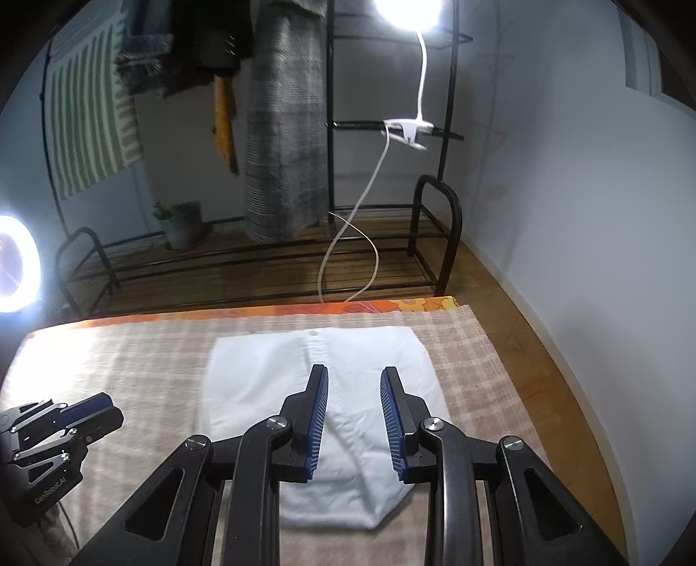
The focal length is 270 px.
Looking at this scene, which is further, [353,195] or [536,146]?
[353,195]

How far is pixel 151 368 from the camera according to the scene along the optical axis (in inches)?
11.84

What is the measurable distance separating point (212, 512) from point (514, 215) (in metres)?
1.09

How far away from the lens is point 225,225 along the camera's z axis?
82.8 centimetres

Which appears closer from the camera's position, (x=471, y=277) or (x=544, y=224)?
(x=544, y=224)

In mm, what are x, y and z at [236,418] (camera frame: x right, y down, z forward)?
(-110, 112, 223)

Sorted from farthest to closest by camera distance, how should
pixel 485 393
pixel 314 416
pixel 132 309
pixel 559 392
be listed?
pixel 132 309 → pixel 559 392 → pixel 485 393 → pixel 314 416

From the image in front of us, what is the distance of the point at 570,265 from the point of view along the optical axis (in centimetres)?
61.0

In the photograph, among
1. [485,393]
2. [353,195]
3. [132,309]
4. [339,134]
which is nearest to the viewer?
[485,393]

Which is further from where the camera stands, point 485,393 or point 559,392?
point 559,392

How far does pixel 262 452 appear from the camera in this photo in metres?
0.06

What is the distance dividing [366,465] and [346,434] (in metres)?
0.04

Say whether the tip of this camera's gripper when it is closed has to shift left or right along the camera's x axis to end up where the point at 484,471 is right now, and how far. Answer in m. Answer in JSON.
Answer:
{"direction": "right", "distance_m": 0.038}

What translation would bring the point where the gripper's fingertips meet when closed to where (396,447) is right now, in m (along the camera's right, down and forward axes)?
(0.013, 0.010, -0.054)

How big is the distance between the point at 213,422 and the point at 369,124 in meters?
0.69

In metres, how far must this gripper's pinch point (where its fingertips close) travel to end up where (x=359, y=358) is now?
0.18

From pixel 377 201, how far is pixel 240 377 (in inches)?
49.24

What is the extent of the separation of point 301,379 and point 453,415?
0.18 metres

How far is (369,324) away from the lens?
0.39 meters

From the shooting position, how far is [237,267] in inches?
40.10

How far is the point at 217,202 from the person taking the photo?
3.819 feet

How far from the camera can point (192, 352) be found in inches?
12.92

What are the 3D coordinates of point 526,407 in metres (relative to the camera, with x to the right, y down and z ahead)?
(0.497, 0.297, 0.595)

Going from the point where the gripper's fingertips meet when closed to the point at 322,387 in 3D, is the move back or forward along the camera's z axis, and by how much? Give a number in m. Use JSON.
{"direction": "back", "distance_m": 0.026}

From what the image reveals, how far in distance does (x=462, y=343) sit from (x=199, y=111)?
1337 millimetres

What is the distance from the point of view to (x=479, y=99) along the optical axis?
2.702 ft

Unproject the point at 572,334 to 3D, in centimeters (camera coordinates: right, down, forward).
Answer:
(69.3, 10.0, 62.1)
